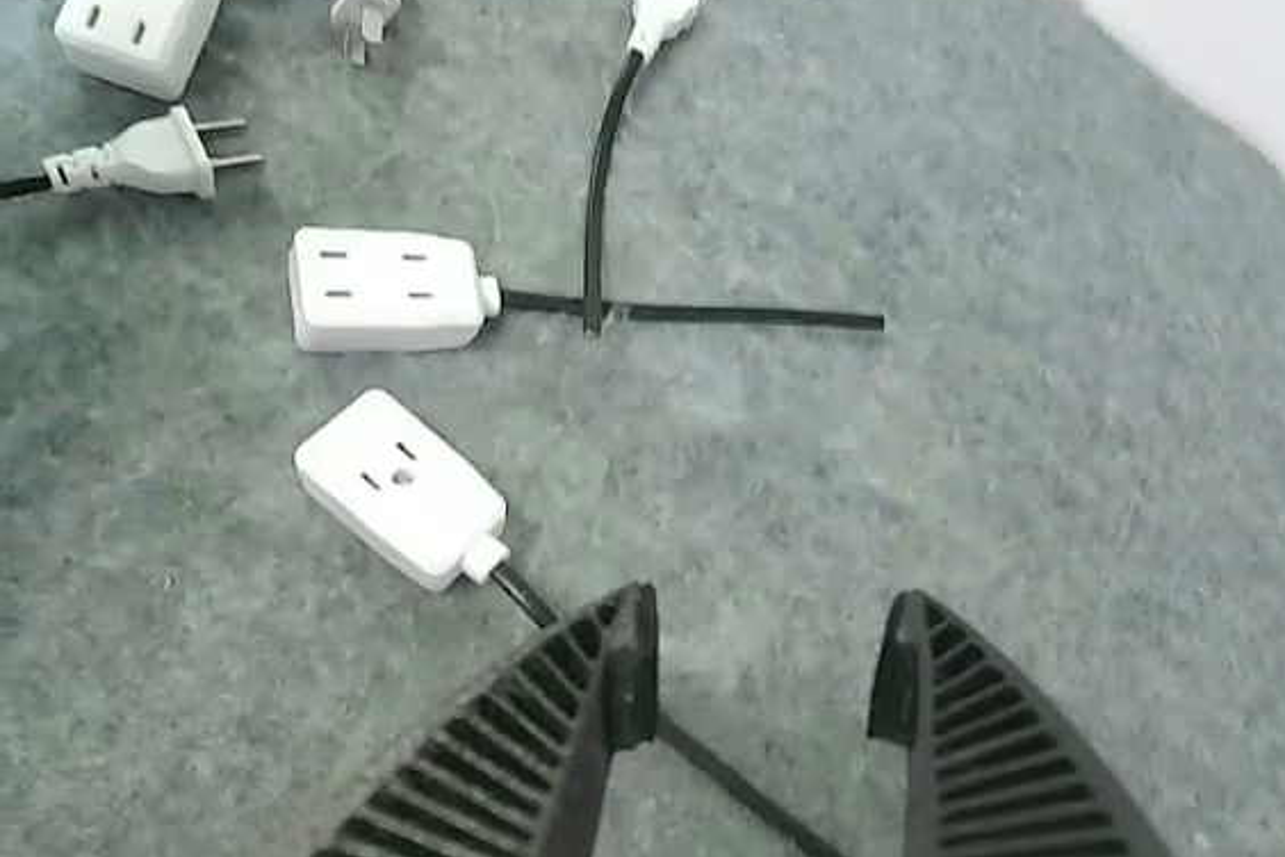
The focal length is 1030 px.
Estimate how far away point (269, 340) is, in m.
0.285
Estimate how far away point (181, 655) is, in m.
0.247
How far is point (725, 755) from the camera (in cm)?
28.7
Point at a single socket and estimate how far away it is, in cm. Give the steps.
Pixel: (397, 488)
Edge pixels: (327, 423), (493, 569)
Apparent size = sqrt((493 - 327)**2 + (569 - 423)**2) = 221 px
Actual size ~ 5.6 cm
Depth = focal length * actual size / apparent size = 1030 * 5.6 / 221 = 26.1 cm
